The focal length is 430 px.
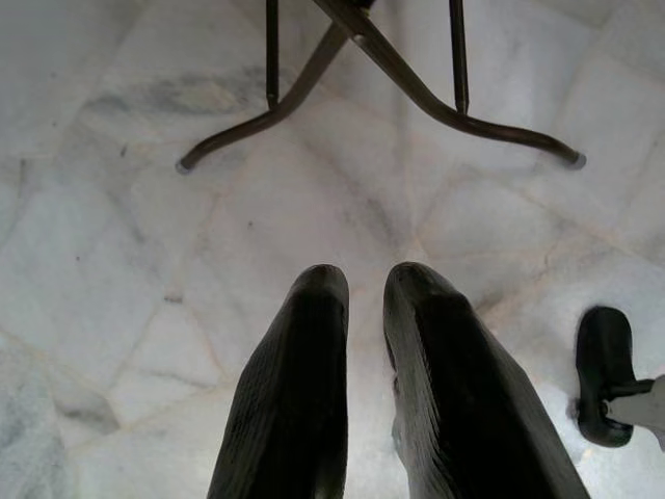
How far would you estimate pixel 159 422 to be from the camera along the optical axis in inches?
27.13

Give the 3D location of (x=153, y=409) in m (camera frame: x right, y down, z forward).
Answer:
(-0.303, 0.268, 0.692)

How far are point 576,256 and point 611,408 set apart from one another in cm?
22.1

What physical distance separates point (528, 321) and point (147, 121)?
28.94 inches

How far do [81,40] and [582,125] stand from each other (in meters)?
0.950

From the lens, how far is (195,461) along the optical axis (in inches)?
26.65

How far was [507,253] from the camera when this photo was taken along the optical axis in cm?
65.9

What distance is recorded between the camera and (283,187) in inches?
27.57

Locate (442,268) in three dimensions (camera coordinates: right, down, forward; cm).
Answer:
(16.8, 3.4, 66.5)

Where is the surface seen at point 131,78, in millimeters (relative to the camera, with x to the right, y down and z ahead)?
(-389, -322, 795)

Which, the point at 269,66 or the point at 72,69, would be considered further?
the point at 72,69

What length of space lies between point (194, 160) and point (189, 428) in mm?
447

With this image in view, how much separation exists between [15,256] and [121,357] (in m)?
0.289

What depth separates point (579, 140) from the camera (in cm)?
65.7

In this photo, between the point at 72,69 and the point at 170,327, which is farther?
the point at 72,69

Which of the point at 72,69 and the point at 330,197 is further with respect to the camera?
the point at 72,69

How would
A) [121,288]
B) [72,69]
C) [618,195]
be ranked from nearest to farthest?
[618,195]
[121,288]
[72,69]

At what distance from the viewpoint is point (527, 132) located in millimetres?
616

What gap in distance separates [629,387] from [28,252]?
98.9 cm

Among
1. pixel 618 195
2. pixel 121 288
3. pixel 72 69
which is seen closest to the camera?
pixel 618 195

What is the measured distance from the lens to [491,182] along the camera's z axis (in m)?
0.667

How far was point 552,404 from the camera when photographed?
2.073 feet

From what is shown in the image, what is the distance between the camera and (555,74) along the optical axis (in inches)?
26.08
